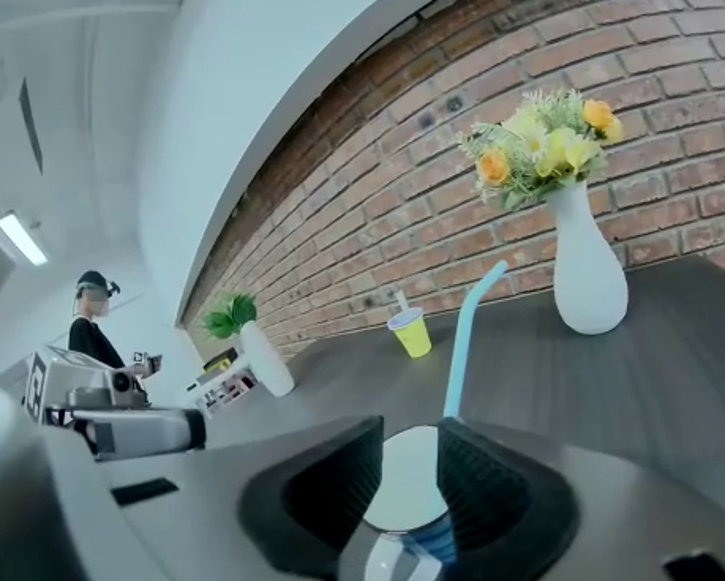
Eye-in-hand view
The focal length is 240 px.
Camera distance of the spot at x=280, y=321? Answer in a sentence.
It's 119.3 cm away.
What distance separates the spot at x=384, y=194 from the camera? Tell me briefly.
Looks like 59.2 cm.
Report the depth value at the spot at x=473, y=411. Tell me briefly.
Roughly 24.5 cm.
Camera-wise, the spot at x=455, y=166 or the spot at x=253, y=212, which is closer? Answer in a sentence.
It's the spot at x=455, y=166.
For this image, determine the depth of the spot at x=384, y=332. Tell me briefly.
Depth: 69.1 cm.
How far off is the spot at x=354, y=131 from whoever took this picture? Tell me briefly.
Looks like 57.4 cm.
